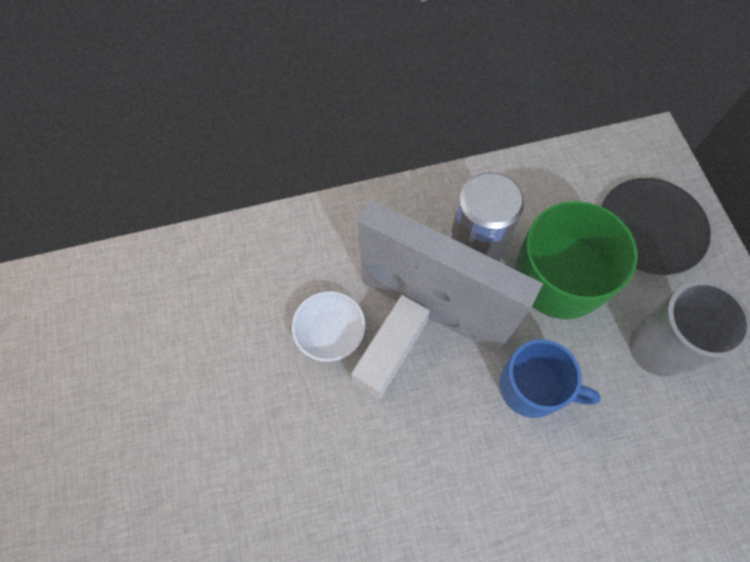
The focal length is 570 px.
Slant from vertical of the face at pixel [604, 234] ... 2°
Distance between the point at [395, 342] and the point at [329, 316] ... 4 in
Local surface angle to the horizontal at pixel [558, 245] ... 0°
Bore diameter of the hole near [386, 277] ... 2 in
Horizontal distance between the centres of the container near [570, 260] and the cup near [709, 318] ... 5 in
